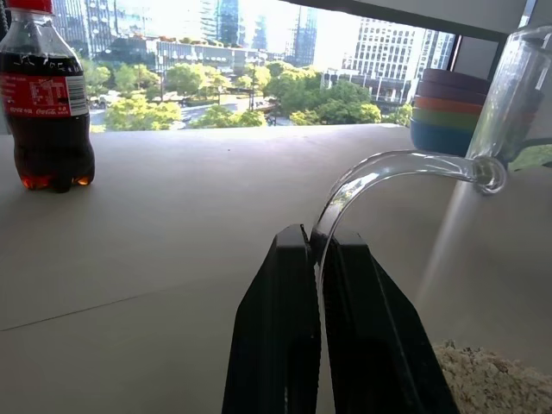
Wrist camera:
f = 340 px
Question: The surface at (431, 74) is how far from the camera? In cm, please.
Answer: It's roughly 45.6 centimeters from the lens.

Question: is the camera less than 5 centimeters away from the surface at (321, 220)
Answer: no

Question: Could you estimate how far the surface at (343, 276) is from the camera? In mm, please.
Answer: Roughly 72 millimeters.

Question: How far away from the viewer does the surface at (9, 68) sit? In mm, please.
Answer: 240 millimeters or so.

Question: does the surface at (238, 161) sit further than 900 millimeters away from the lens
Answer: no

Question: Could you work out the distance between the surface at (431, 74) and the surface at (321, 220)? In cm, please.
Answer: Approximately 45.3 centimeters.

